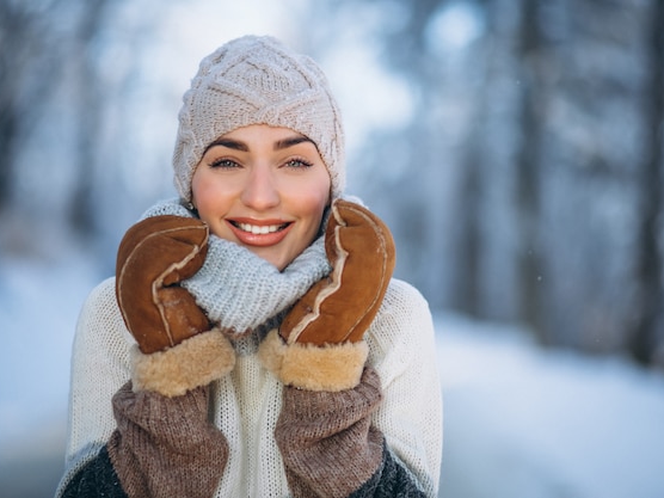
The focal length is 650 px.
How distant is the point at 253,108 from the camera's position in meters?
1.73

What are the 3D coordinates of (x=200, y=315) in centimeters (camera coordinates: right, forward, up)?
(-31, 156, -16)

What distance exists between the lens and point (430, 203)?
18084 mm

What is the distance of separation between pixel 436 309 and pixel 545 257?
7126 millimetres

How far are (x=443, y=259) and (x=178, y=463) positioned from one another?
17258mm

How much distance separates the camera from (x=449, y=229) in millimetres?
16033

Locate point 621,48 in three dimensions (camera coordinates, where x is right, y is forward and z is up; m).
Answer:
(3.45, 7.69, 2.39)

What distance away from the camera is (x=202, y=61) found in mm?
1926

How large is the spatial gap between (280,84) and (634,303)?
5.76 m

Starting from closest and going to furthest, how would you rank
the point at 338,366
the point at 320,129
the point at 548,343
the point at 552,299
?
the point at 338,366 < the point at 320,129 < the point at 548,343 < the point at 552,299

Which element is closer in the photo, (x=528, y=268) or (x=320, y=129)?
(x=320, y=129)

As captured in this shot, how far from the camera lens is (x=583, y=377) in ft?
19.8

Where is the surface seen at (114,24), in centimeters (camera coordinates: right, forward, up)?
(-346, 1041, 357)

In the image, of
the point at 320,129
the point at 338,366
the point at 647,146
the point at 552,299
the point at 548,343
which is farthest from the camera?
the point at 552,299

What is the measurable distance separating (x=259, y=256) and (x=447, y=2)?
29.1 ft

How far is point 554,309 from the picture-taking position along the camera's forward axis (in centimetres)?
1160

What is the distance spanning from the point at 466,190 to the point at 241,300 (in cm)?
1008

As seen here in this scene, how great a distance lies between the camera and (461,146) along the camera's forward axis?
12.2 m

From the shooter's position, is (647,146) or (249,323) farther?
(647,146)

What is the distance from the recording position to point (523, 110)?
8454 millimetres

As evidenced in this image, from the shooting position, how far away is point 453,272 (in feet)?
51.4

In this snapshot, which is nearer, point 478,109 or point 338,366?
point 338,366

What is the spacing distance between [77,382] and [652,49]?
20.9ft
